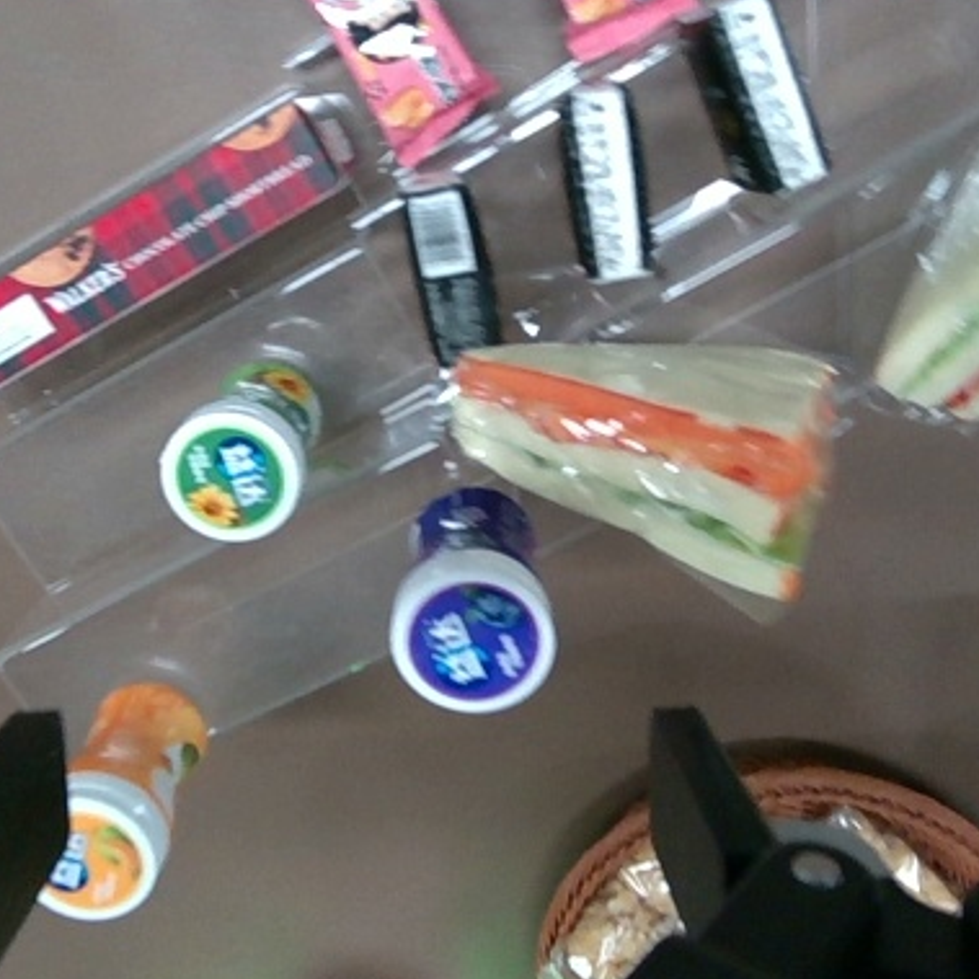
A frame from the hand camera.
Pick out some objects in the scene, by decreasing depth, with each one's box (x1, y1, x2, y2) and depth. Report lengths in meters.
1. orange bottle: [39, 682, 209, 920], 0.412 m
2. black small box: [406, 183, 501, 369], 0.393 m
3. wrapped sandwich: [452, 344, 834, 602], 0.308 m

